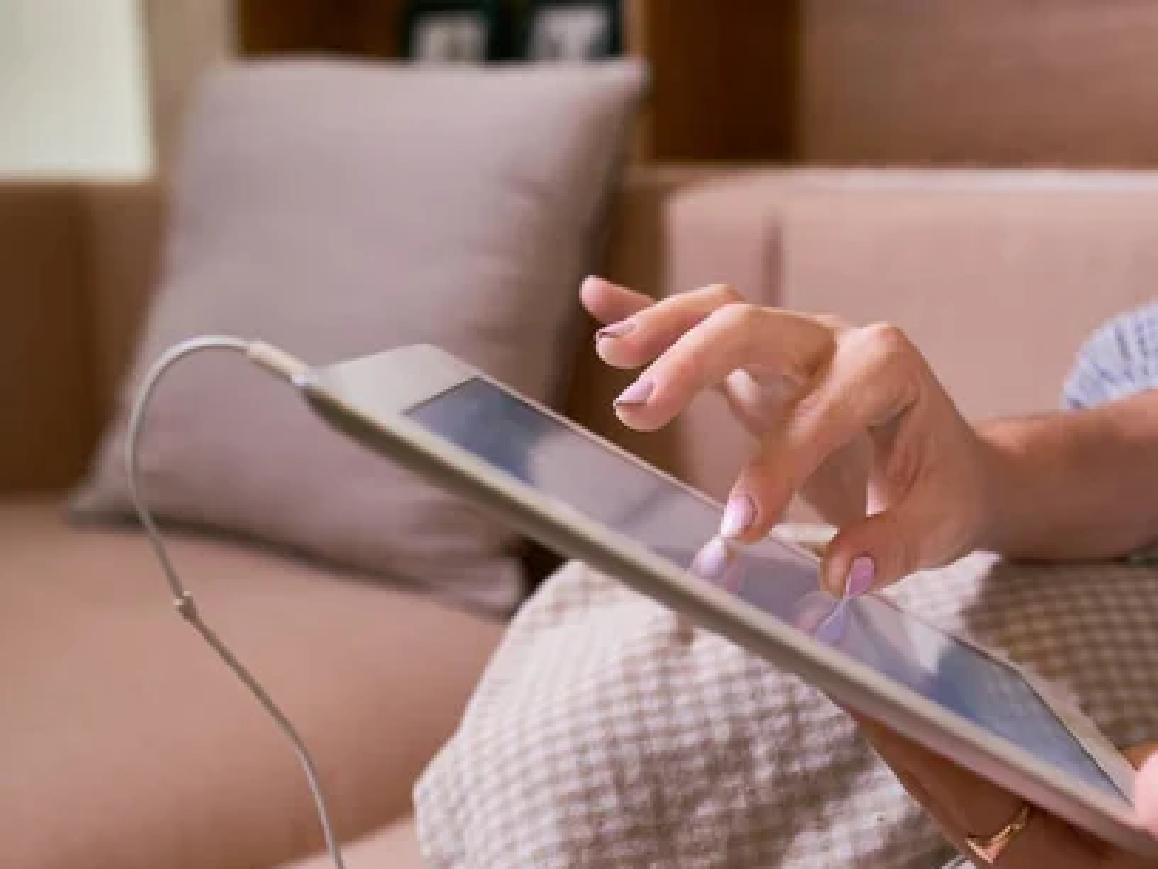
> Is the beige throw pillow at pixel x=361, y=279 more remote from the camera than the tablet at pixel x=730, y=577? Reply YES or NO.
YES
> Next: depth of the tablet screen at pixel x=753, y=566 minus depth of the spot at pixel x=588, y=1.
-3.7 feet
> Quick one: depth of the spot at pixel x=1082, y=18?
5.1 feet
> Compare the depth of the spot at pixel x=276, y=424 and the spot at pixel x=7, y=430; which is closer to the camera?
The spot at pixel x=276, y=424
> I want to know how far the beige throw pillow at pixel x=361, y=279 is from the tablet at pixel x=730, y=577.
2.5 feet
